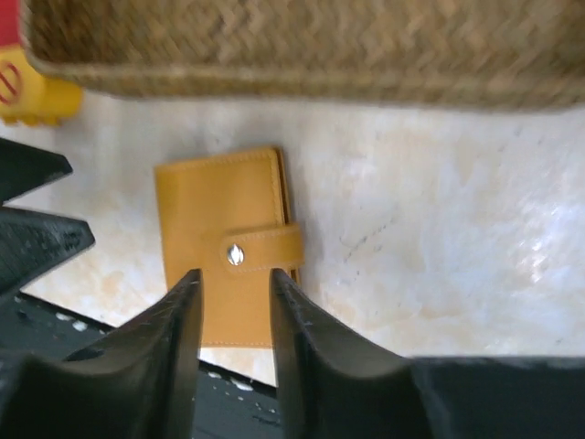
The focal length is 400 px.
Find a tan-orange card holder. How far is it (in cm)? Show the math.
Location: (228, 232)
Edges: (222, 155), (243, 345)
Span in the image = √((243 − 222)² + (345 − 155)²) = 191 px
Actual span ≈ 10.2 cm
Depth = focal length × actual span / span in the image = 400 × 10.2 / 191 = 21.4 cm
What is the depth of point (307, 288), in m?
0.21
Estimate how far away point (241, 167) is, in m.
0.20
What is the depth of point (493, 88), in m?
0.13
